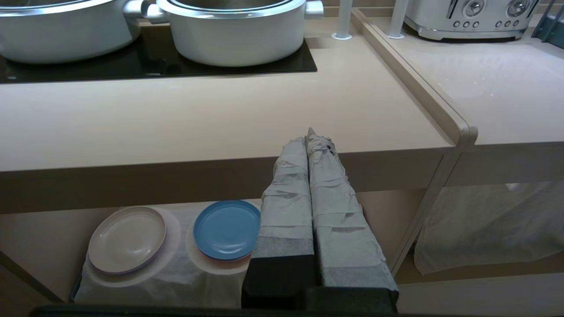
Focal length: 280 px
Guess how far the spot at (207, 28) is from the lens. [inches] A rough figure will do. Somewhere near 22 in.
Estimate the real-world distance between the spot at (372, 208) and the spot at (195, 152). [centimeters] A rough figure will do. Somewhere around 52 cm.
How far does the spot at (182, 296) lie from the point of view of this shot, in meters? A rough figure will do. The camera is 0.70 m from the spot at (182, 296).
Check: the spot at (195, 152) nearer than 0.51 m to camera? yep
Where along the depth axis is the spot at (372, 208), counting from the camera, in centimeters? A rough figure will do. I'd say 76 cm.
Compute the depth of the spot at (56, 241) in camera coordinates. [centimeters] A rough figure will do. I'd estimate 67 cm.
